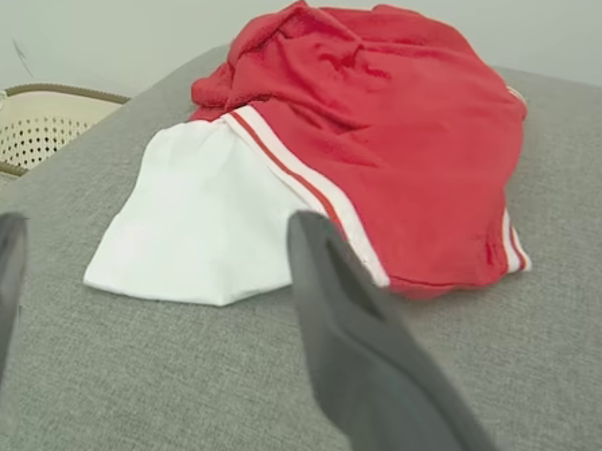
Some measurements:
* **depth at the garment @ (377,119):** 35.0 cm
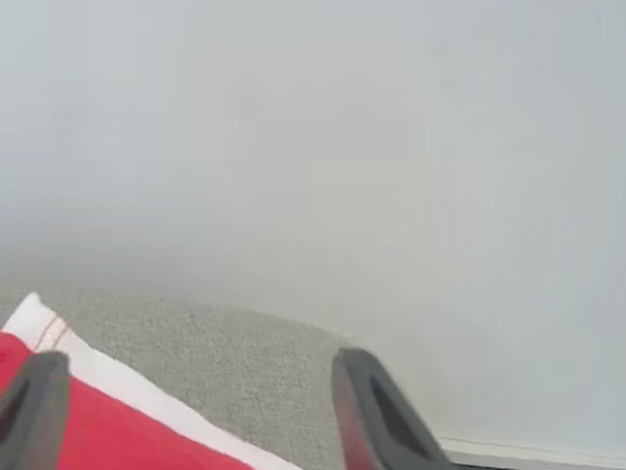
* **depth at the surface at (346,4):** 37.5 cm
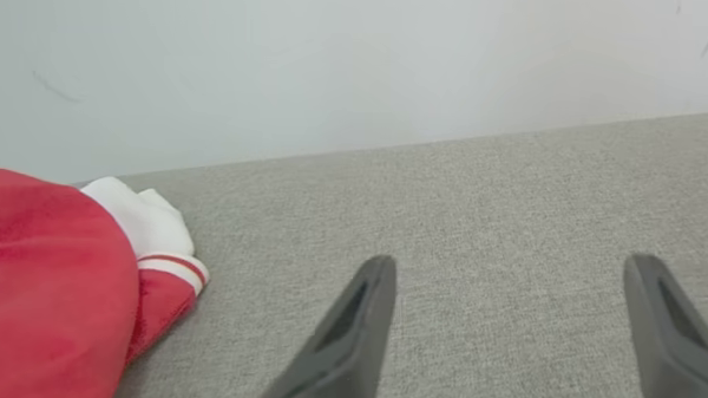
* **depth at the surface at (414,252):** 24.1 cm
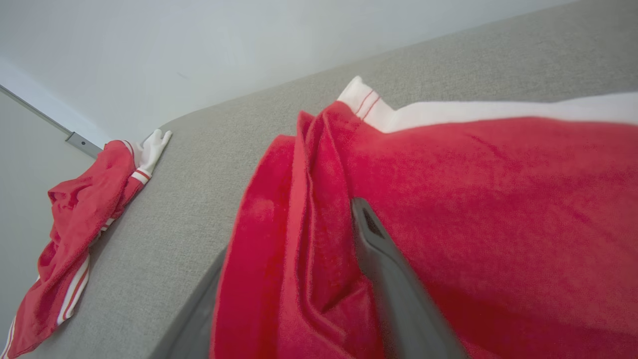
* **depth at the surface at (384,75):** 23.3 cm
